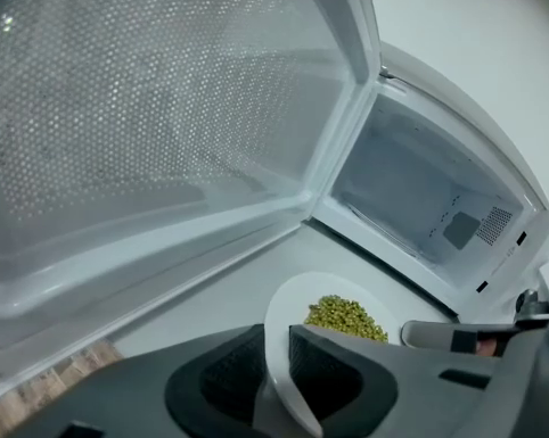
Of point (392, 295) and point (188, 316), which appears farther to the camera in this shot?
point (392, 295)

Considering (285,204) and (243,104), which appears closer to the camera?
(243,104)

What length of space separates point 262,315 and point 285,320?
0.018m

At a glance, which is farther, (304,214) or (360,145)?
(360,145)

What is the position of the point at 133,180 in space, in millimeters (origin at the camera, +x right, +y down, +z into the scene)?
(-53, -16, 56)

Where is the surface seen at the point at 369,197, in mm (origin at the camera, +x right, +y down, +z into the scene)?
(270, -68, 458)

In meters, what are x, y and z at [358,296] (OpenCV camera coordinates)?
(0.082, 0.074, 0.146)

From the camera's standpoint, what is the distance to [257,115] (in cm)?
9.4

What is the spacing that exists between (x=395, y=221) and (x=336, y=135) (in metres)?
0.381

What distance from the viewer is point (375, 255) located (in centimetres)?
24.5

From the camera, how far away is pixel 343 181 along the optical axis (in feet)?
1.529

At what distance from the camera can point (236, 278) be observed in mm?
136

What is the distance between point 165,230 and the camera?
3.06 inches

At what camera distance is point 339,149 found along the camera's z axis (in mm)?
214

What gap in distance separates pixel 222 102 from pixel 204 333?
5.04 inches

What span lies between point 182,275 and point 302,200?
0.517ft

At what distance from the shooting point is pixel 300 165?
0.572 feet

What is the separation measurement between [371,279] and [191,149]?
256 mm

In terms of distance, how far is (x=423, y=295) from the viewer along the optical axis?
0.230m

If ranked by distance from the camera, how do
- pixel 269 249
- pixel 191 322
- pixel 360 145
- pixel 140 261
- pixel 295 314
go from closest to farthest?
1. pixel 140 261
2. pixel 191 322
3. pixel 295 314
4. pixel 269 249
5. pixel 360 145

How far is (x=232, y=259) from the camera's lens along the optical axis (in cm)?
13.3

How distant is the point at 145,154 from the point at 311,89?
0.402 ft

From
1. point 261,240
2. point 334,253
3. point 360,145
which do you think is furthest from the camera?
point 360,145
